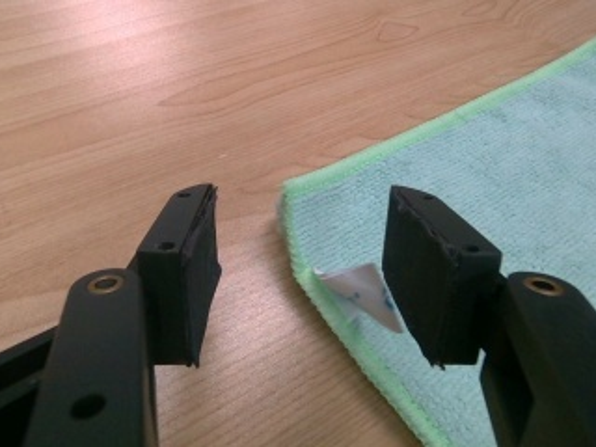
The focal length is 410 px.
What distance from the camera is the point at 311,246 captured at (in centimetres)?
15.1

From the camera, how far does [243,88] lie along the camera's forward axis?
186 millimetres

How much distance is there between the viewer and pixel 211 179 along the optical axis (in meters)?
0.16

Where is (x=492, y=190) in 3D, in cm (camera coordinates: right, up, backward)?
(8.6, 1.4, -18.3)

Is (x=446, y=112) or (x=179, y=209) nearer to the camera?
(x=179, y=209)

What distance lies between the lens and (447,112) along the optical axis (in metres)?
0.20

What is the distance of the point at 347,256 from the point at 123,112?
4.34 inches

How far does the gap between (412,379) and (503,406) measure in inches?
2.70

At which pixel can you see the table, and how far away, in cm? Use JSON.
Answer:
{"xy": [21, 103], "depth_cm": 16.0}

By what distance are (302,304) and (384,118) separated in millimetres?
102

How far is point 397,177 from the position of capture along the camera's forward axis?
6.94 inches

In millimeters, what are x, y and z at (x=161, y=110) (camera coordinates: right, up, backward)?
(-59, 48, -171)

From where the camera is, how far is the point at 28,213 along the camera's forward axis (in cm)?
13.7

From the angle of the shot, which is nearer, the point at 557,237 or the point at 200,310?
the point at 200,310

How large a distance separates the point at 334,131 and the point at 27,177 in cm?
12.6

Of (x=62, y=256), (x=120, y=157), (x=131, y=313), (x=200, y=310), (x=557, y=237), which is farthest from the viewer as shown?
(x=557, y=237)

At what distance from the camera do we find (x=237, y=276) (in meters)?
0.14

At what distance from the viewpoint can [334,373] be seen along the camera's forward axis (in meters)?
0.13
